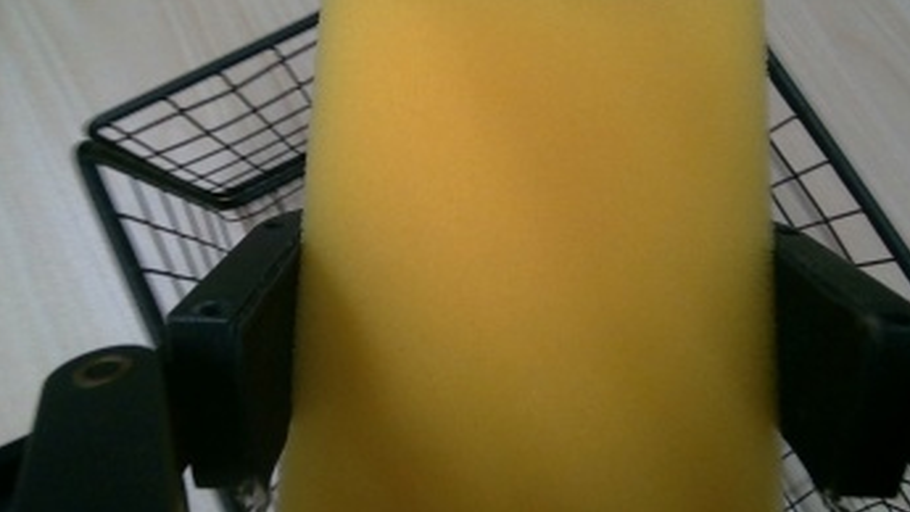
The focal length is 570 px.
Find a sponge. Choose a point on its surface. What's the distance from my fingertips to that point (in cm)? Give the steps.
Where the fingertips would meet: at (508, 244), depth: about 11.2 cm
Sponge: at (539, 228), depth: about 8.1 cm
Forward = object depth - fingertip depth = 8.1 - 11.2 = -3.1 cm
Right of the fingertips: about 0.2 cm
Down from the fingertips: about -0.5 cm
Straight-line distance = sqrt(forward^2 + right^2 + down^2) = sqrt((-3.1)^2 + 0.2^2 + (-0.5)^2) = 3.1 cm
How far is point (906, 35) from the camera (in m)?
0.219
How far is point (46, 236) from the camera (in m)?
0.193
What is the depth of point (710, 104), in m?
0.084
